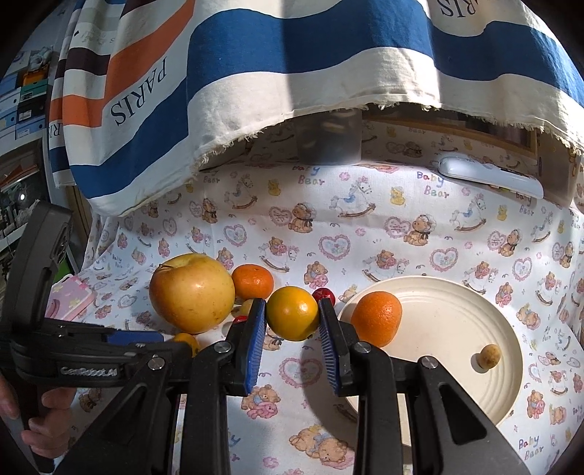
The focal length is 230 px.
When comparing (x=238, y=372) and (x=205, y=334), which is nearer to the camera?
(x=238, y=372)

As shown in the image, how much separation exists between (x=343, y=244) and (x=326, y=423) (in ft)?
0.59

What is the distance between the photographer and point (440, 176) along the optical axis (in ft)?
0.59

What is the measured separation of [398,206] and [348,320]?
120mm

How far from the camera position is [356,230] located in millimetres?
233

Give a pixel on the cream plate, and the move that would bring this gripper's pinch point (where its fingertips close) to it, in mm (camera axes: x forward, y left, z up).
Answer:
(456,322), offset (49, -171, -42)

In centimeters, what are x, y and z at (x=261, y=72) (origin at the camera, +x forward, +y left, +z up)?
(12.7, 2.2, 12.7)

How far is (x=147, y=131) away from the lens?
206 mm

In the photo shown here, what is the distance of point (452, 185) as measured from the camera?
0.17 metres

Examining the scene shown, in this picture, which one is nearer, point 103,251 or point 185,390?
point 185,390

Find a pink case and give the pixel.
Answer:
(69,296)

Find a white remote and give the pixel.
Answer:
(489,175)

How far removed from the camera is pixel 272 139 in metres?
0.33

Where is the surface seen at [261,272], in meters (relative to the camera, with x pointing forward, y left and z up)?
(0.247, 0.033, -0.029)

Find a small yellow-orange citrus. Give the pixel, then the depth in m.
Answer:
(292,318), 0.105 m

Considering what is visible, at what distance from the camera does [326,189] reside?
0.723 feet

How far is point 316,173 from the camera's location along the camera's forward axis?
8.67 inches

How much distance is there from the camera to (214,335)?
208 mm

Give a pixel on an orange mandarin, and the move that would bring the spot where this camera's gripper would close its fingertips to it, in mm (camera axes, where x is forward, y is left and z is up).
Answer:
(376,318), offset (33, -66, -20)

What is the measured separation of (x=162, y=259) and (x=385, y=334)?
0.35 metres

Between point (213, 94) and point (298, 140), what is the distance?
5.23 inches

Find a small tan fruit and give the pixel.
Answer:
[488,356]

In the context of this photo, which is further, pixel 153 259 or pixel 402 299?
pixel 153 259
